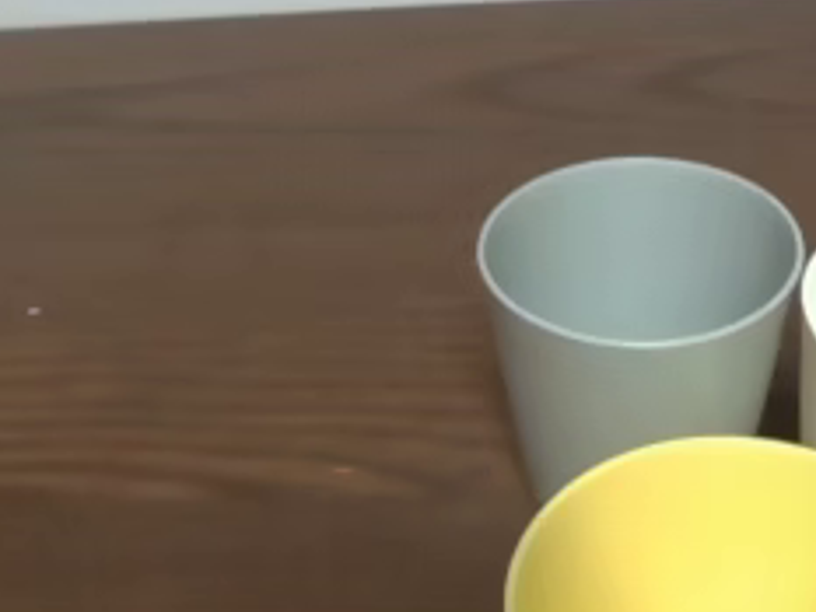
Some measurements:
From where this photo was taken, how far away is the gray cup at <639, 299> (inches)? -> 12.5 inches
